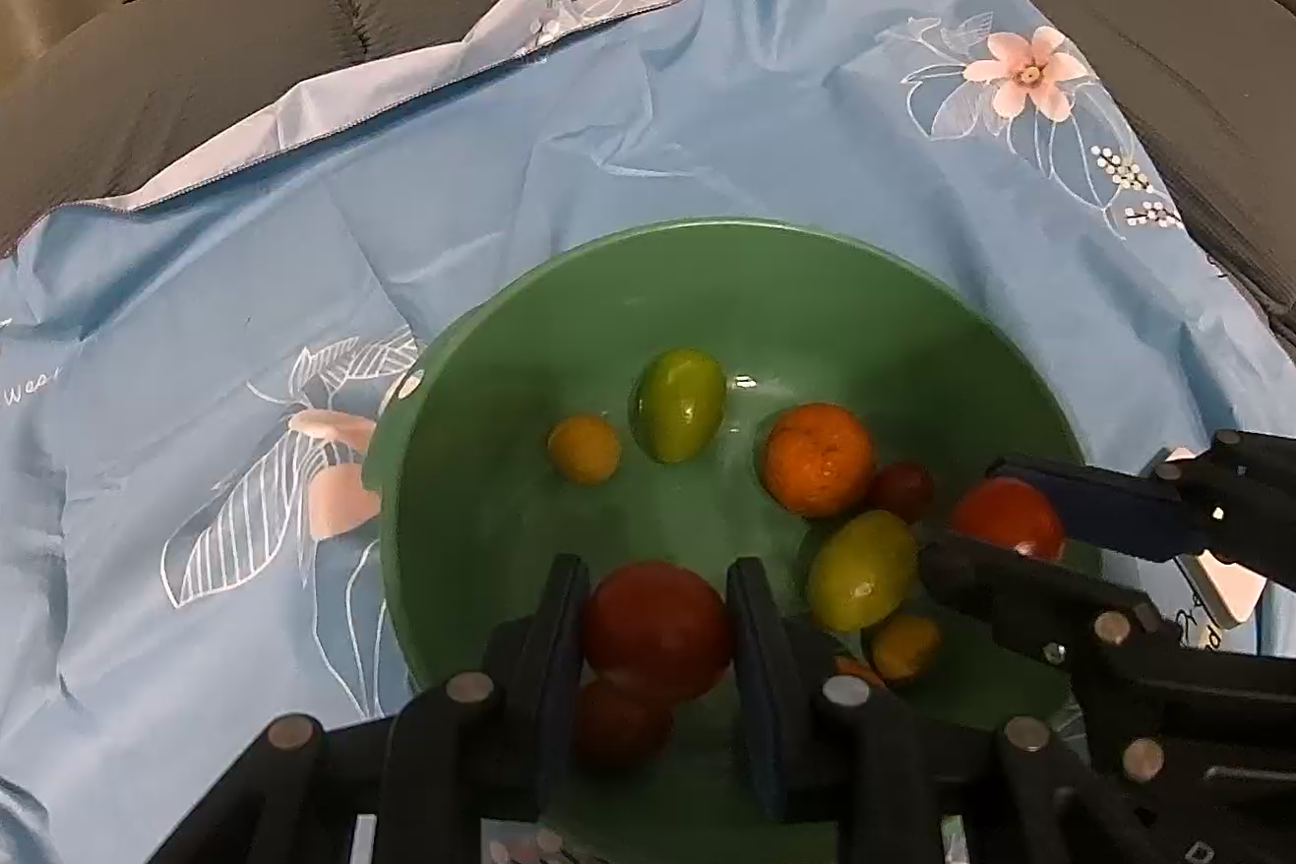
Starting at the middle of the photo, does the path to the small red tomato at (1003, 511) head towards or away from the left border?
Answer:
Away from.
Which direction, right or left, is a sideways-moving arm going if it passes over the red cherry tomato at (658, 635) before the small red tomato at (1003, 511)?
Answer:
Right.
